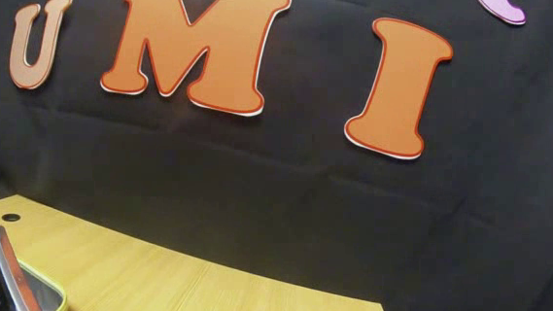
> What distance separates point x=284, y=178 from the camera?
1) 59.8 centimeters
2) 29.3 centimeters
1) 59.8 centimeters
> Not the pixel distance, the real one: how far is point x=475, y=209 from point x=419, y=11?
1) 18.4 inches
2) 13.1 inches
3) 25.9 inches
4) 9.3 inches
1) 18.4 inches
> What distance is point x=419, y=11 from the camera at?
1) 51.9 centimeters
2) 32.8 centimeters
1) 51.9 centimeters
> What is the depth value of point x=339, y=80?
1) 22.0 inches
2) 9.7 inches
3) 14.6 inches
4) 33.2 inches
1) 22.0 inches
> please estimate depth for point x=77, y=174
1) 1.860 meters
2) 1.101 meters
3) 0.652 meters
3) 0.652 meters
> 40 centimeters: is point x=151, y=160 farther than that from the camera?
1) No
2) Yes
2) Yes
